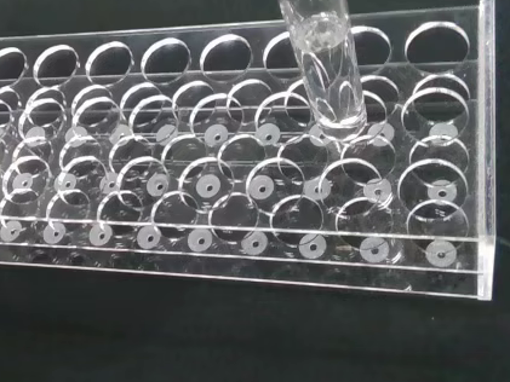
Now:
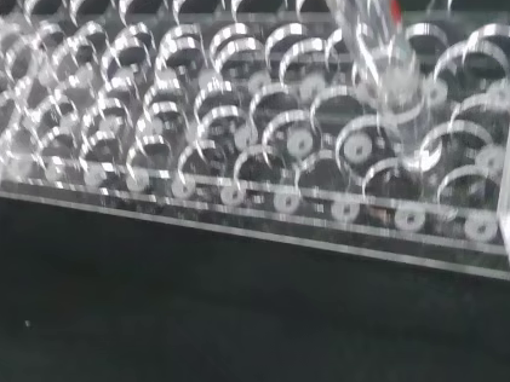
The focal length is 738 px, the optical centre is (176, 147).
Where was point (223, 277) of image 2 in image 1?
[198, 323]
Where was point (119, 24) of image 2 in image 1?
[82, 85]
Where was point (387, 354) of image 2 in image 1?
[366, 381]
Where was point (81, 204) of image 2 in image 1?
[42, 263]
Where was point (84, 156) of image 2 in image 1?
[49, 214]
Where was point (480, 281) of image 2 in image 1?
[442, 303]
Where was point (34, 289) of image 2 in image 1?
out of view
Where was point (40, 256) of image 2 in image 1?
[2, 320]
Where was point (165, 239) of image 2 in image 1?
[135, 291]
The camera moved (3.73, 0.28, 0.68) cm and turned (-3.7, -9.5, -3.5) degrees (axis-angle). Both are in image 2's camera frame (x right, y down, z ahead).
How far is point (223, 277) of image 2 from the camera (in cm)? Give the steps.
Same point in image 1: (198, 323)
Lens distortion: small
With the camera's turn undone = (198, 323) rotated by (3.7, 9.5, 3.5) degrees = (312, 281)
Disparity in x = 312 − 223 = 89 px
Pixels from centre = 312 − 176 = 136 px
Depth = (focal length × move right − pixels from centre × move ahead) ÷ disparity = (738 × 3.73 − 136 × 0.68) ÷ 89 = (2752.74 − 92.48) ÷ 89 = 2660.26 ÷ 89 = 29.9 cm
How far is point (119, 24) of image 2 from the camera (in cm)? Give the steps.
Same point in image 1: (82, 85)
Lens distortion: small
With the camera's turn undone = (82, 85) rotated by (3.7, 9.5, 3.5) degrees = (210, 35)
Disparity in x = 210 − 119 = 91 px
Pixels from centre = 210 − 176 = 34 px
Depth = (focal length × move right − pixels from centre × move ahead) ÷ disparity = (738 × 3.73 − 34 × 0.68) ÷ 91 = (2752.74 − 23.12) ÷ 91 = 2729.62 ÷ 91 = 30.0 cm
